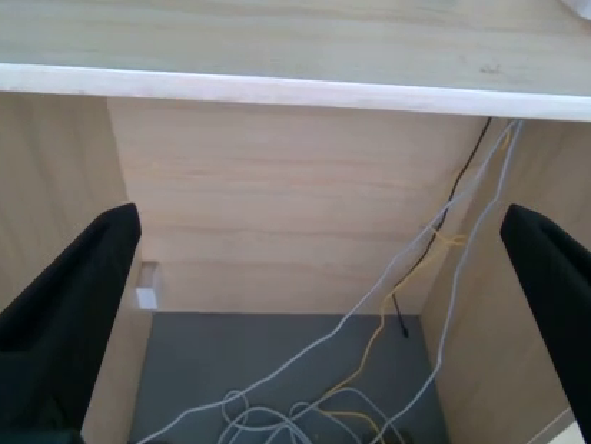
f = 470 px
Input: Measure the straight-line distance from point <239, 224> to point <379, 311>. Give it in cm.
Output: 49.9
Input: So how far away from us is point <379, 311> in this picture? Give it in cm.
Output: 133.4
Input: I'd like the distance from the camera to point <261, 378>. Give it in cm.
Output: 119.8
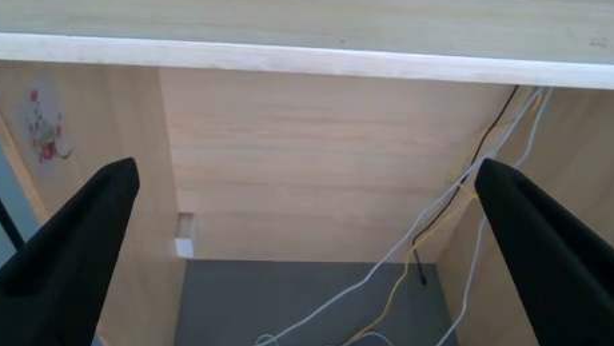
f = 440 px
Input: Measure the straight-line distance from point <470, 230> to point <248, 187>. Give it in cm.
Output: 57.0
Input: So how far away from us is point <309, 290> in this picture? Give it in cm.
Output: 125.5
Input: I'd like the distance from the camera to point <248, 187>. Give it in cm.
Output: 108.8
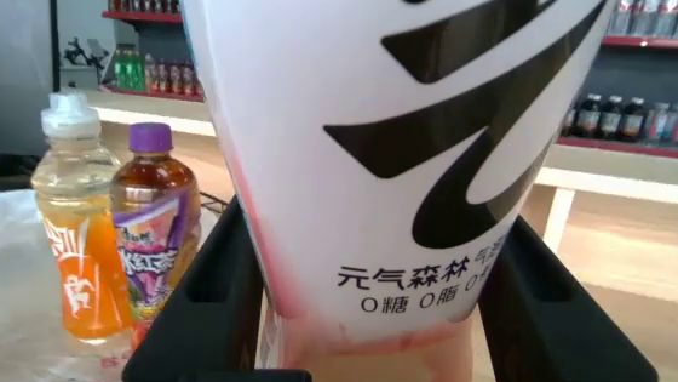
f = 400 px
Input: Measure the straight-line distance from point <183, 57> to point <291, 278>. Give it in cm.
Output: 257.8
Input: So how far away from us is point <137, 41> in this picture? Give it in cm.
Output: 240.9
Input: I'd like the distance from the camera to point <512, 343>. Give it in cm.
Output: 8.3
